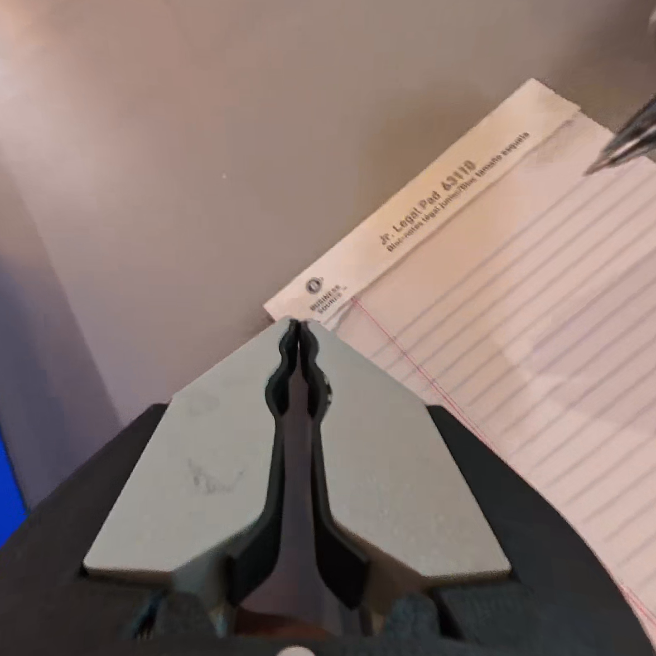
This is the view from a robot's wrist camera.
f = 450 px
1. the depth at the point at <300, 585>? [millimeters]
Maybe 139 millimeters.
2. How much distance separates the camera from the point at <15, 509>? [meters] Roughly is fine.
Close to 0.16 meters.
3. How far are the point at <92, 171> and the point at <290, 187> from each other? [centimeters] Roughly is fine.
About 10 centimeters, straight-line.
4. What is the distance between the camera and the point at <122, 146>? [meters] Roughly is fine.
Approximately 0.21 meters.
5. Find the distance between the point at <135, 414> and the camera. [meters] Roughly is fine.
Around 0.17 meters.
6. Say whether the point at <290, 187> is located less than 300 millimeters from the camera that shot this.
yep
